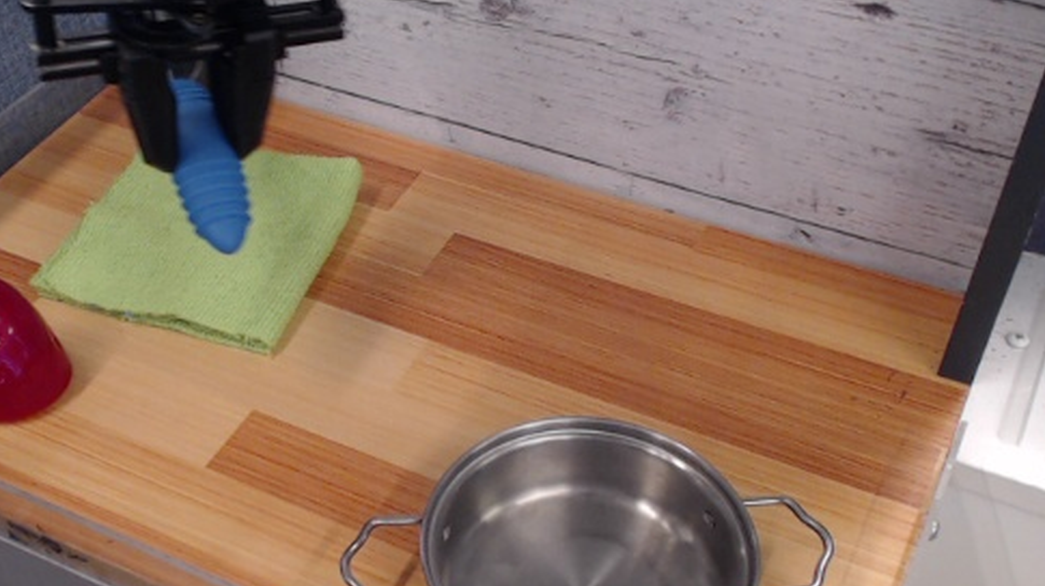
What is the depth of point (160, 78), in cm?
41.5
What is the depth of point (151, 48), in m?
0.412
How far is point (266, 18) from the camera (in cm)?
42.2
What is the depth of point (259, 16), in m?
0.422
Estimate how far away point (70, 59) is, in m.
0.409
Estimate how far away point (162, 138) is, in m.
0.434
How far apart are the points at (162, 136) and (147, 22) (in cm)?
3.7
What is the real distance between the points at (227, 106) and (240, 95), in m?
0.025
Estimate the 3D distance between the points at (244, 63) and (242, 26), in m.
0.012
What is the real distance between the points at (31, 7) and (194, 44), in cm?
5.3
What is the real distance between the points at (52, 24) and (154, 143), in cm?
5.1
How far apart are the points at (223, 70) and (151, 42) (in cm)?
4.1
